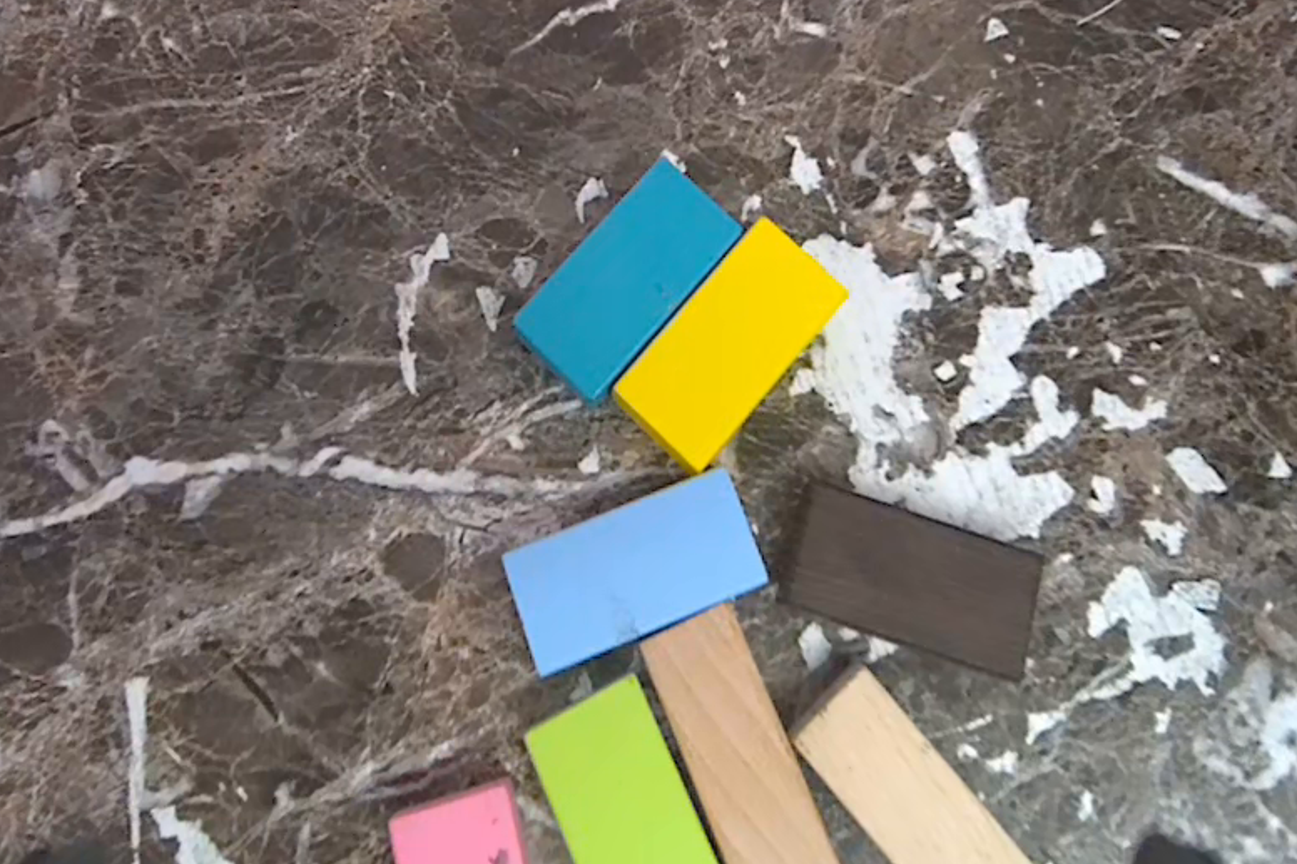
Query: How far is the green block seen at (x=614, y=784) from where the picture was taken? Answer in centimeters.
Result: Approximately 26.2 cm
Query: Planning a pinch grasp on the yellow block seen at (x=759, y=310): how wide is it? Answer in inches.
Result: Approximately 1.2 in
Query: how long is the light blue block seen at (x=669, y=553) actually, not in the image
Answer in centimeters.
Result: Approximately 6.0 cm
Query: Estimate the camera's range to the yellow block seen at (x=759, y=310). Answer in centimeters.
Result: Approximately 29.4 cm
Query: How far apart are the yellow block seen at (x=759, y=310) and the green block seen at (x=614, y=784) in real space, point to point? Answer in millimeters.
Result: Approximately 114 mm
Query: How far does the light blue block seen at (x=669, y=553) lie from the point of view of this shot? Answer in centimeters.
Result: Approximately 27.7 cm
